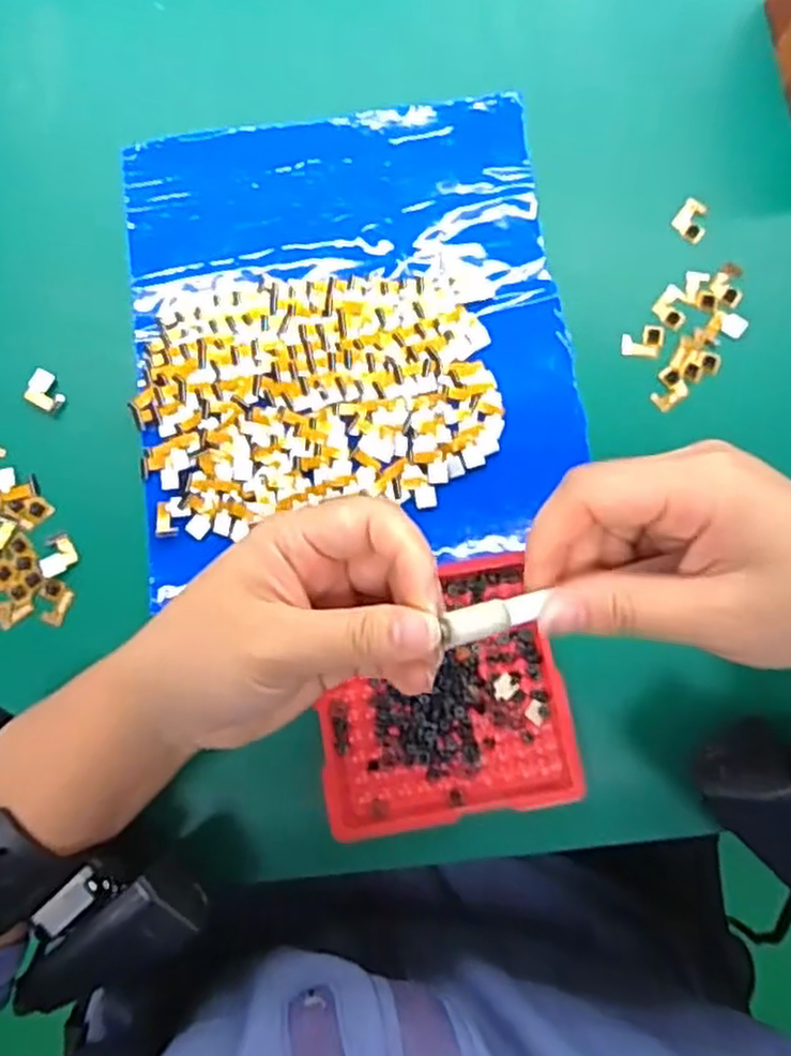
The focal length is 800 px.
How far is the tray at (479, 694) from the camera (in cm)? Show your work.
Opposite edges: (319, 721), (562, 679)
Actual span ≈ 10.0 cm
Span in pixels = √((562 − 319)² + (721 − 679)²) = 247 px
Depth = focal length × actual span ÷ span in pixels = 800 × 10.0 ÷ 247 = 32.4 cm
